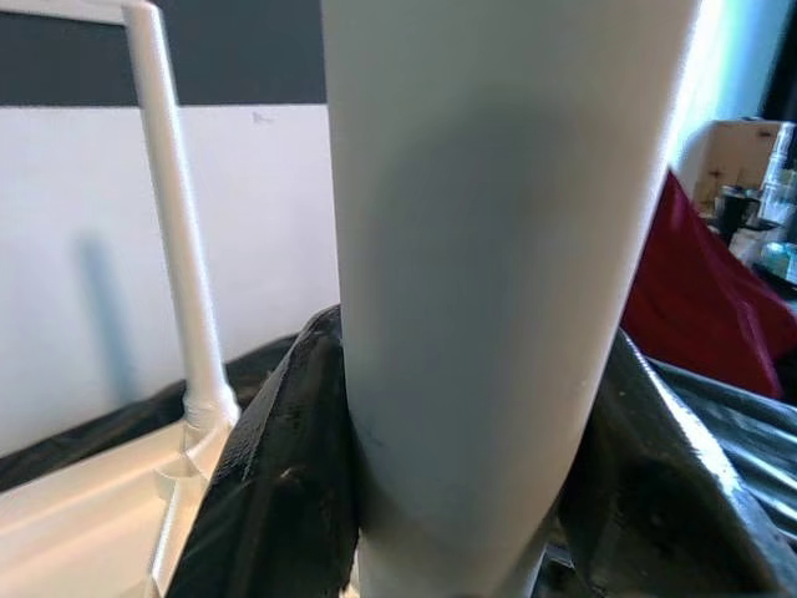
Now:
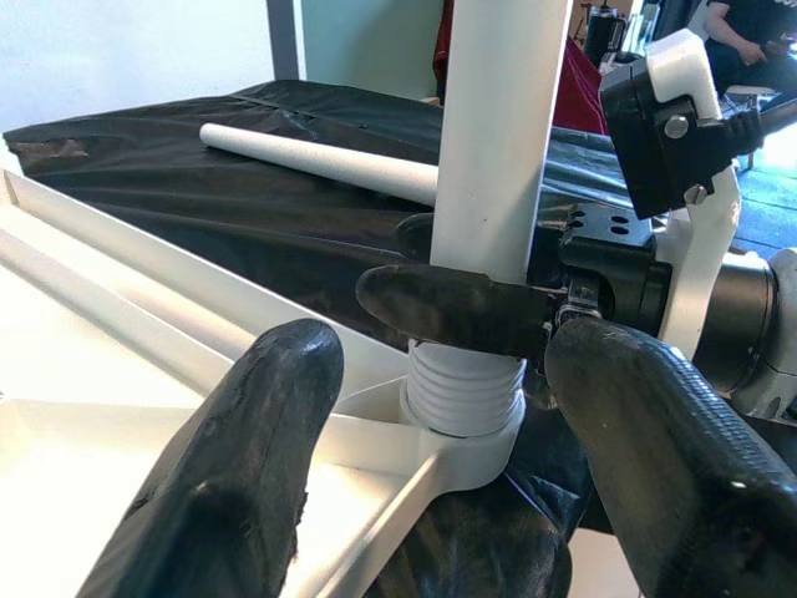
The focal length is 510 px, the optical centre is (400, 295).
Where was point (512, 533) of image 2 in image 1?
out of view
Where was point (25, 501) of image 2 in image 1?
out of view
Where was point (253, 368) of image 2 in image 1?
on the gripper
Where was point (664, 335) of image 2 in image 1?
out of view
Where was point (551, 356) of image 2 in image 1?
on the gripper
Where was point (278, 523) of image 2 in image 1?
on the gripper
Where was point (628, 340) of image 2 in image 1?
on the gripper
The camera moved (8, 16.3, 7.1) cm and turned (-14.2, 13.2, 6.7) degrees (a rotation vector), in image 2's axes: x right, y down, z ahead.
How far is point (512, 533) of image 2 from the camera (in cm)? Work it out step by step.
Match in image 1: out of view, so can't triangulate
Depth ≈ 20.5 cm
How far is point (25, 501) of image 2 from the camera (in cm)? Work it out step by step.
Match in image 1: out of view, so can't triangulate
Depth ≈ 19.7 cm
